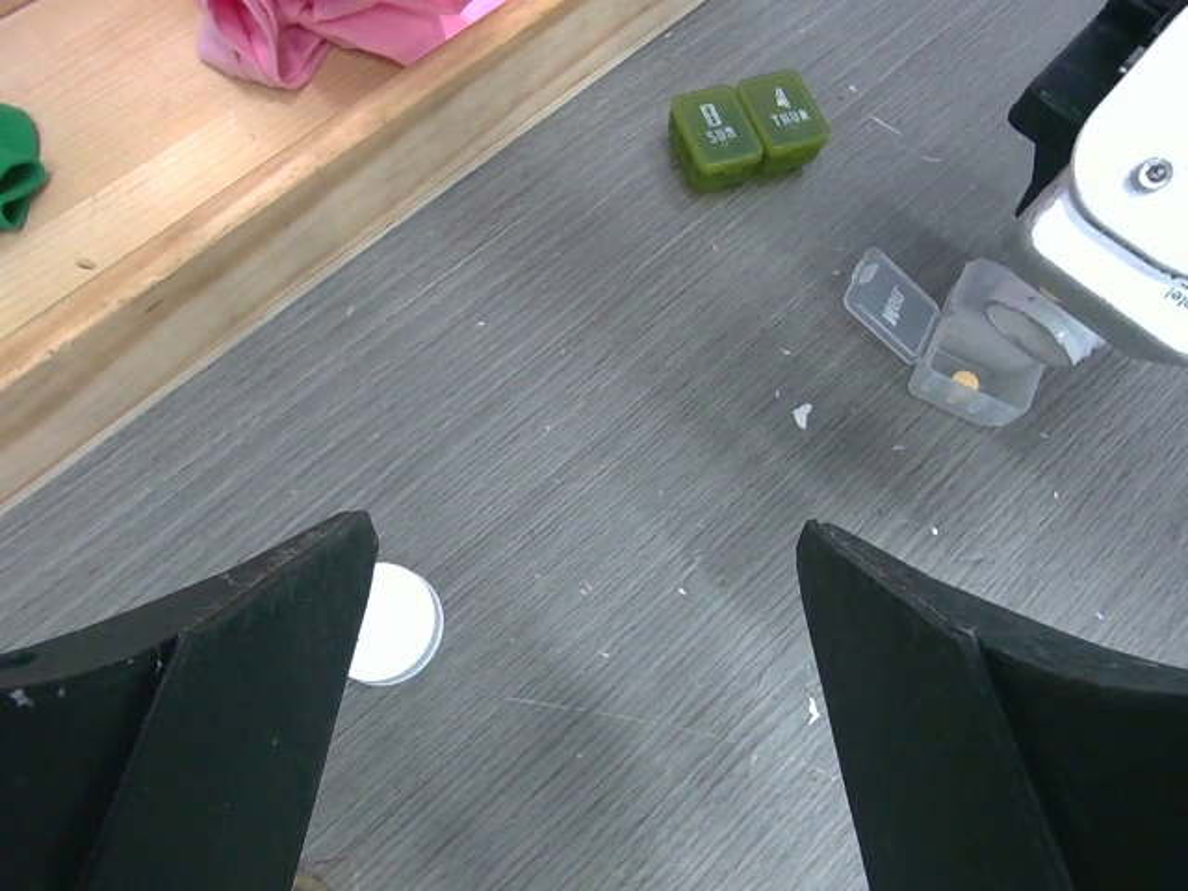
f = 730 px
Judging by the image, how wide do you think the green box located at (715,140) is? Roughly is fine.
0.03 m.
